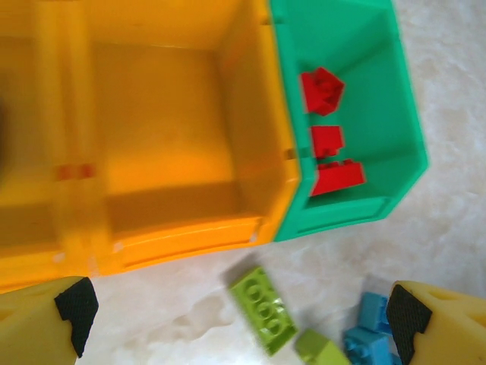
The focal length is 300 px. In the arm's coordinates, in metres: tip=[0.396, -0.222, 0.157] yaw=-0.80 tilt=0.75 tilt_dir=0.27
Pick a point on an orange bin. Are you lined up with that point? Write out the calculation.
Orange bin: pixel (182, 236)
Going straight down, the gripper lands at: (161, 264)
Offset right in the picture ~ 0.005 m
Offset up in the picture ~ 0.019 m
Picture right, in the arm's axes = (cos(yaw), sin(yaw)) = (cos(-0.80), sin(-0.80)) = (0.697, -0.717)
Picture up, in the arm's axes = (-sin(yaw), cos(yaw)) = (0.717, 0.697)
Move = offset right * picture right + offset up * picture up = 0.005 * (0.697, -0.717) + 0.019 * (0.717, 0.697) = (0.017, 0.010) m
Goal = tip + move = (0.396, -0.222) + (0.017, 0.010) = (0.413, -0.212) m
Length of the move = sqrt(0.017**2 + 0.010**2) = 0.01972 m
Lined up (within 0.02 m)? 0.01972 < 0.02, so yes
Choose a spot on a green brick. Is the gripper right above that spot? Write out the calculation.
Green brick: pixel (262, 309)
Going straight down, the gripper lands at: (161, 264)
Offset right in the picture ~ 0.079 m
Offset up in the picture ~ -0.036 m
Picture right, in the arm's axes = (cos(yaw), sin(yaw)) = (cos(-0.80), sin(-0.80)) = (0.697, -0.717)
Picture up, in the arm's axes = (-sin(yaw), cos(yaw)) = (0.717, 0.697)
Move = offset right * picture right + offset up * picture up = 0.079 * (0.697, -0.717) + (-0.036) * (0.717, 0.697) = (0.029, -0.082) m
Goal = tip + move = (0.396, -0.222) + (0.029, -0.082) = (0.425, -0.304) m
Length of the move = sqrt(0.029**2 + (-0.082)**2) = 0.087 m
Lined up (within 0.02 m)? 0.087 >= 0.02, so no
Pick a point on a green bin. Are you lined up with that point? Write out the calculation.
Green bin: pixel (396, 99)
Going straight down, the gripper lands at: (161, 264)
Offset right in the picture ~ 0.167 m
Offset up in the picture ~ 0.130 m
Picture right, in the arm's axes = (cos(yaw), sin(yaw)) = (cos(-0.80), sin(-0.80)) = (0.697, -0.717)
Picture up, in the arm's axes = (-sin(yaw), cos(yaw)) = (0.717, 0.697)
Move = offset right * picture right + offset up * picture up = 0.167 * (0.697, -0.717) + 0.130 * (0.717, 0.697) = (0.210, -0.029) m
Goal = tip + move = (0.396, -0.222) + (0.210, -0.029) = (0.606, -0.251) m
Length of the move = sqrt(0.210**2 + (-0.029)**2) = 0.212 m
Lined up (within 0.02 m)? 0.212 >= 0.02, so no
